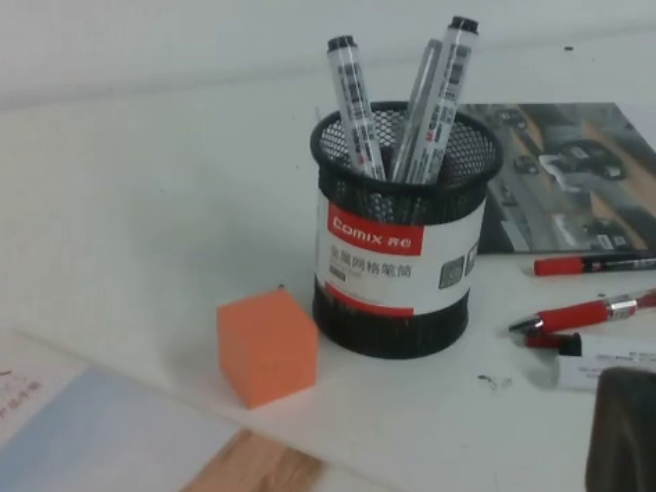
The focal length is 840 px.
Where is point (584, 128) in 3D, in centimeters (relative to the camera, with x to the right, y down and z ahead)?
(20.8, -9.6, 68.2)

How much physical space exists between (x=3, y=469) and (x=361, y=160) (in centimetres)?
21.1

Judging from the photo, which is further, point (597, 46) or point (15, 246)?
point (597, 46)

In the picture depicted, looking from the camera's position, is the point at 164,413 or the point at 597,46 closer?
the point at 164,413

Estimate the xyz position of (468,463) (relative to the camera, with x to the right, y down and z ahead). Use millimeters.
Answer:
(63, 98, 378)

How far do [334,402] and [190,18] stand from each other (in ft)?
1.309

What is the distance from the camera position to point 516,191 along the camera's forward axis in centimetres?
58.7

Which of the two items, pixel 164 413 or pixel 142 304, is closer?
pixel 164 413

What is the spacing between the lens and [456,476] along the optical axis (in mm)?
373

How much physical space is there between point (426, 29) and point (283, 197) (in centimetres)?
26.7

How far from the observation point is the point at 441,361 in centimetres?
44.0

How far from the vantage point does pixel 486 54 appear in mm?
820

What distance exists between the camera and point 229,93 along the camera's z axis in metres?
0.746

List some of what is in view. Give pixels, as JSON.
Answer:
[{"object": "red-and-white band", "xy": [398, 258]}, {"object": "pen", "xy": [641, 362]}]

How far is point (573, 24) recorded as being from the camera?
821 millimetres

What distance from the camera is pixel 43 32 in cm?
65.7

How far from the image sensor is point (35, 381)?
0.422 meters

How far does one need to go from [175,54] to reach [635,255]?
405 millimetres
